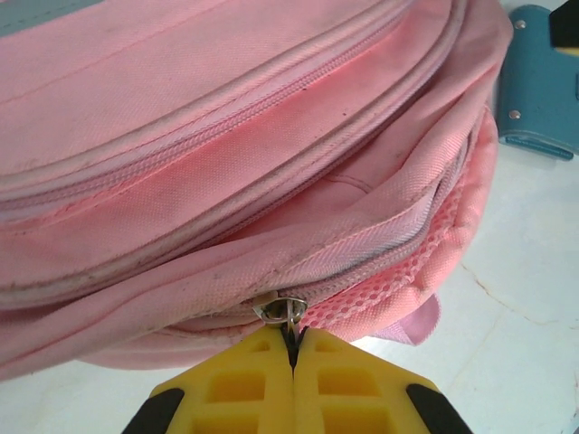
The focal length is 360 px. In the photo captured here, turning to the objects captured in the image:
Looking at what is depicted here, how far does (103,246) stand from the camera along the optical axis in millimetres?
114

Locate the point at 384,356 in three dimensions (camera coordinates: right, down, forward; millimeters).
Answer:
(58, 86, 218)

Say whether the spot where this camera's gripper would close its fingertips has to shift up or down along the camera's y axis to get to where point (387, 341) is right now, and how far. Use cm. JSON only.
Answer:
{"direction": "down", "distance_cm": 4.3}

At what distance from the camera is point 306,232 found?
3.91 inches

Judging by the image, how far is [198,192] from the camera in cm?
11.9

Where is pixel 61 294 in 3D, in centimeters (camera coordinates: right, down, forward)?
(-7.3, 2.5, 11.2)

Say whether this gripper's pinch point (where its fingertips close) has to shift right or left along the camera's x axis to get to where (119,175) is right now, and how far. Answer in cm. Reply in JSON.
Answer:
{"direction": "left", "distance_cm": 5.8}

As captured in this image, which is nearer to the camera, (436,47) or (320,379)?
(320,379)

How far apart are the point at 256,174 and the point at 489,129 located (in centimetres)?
9.6

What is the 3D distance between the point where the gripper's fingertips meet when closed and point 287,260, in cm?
2.3

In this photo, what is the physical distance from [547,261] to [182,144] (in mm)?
277

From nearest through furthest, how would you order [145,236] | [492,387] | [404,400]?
1. [404,400]
2. [145,236]
3. [492,387]

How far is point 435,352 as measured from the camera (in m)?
0.228

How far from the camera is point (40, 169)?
0.113 m

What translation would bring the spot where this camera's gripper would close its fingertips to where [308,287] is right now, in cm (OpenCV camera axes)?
(0.4, -1.5, 0.6)

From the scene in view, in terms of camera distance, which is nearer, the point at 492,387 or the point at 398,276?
the point at 398,276

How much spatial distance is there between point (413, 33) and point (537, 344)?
236mm

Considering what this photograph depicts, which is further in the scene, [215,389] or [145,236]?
[145,236]

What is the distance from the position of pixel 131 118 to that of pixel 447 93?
0.377ft

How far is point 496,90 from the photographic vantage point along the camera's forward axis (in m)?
0.269

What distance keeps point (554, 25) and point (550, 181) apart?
17.2cm

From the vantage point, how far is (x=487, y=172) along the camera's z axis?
0.449ft

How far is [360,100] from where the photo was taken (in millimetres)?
131

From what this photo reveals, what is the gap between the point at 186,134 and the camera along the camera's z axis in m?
0.120

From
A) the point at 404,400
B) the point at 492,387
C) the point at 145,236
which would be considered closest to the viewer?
the point at 404,400

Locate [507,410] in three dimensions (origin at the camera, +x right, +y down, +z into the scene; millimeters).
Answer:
(147, 132, 238)

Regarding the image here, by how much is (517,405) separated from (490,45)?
234 mm
